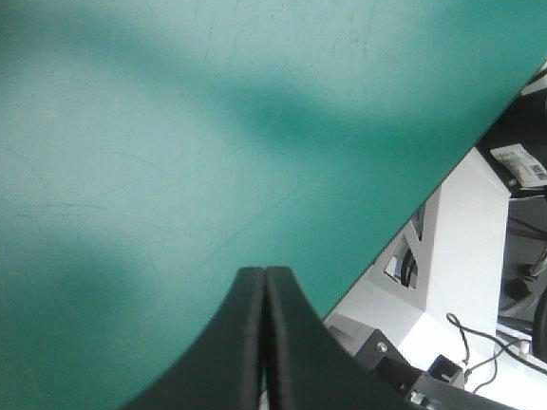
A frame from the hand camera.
- depth at the spot at column 247, row 324: 89 mm
- farther object (the spot at column 289, row 375 | the spot at column 390, row 283): the spot at column 390, row 283
- distance camera to the spot at column 528, row 350: 626 mm
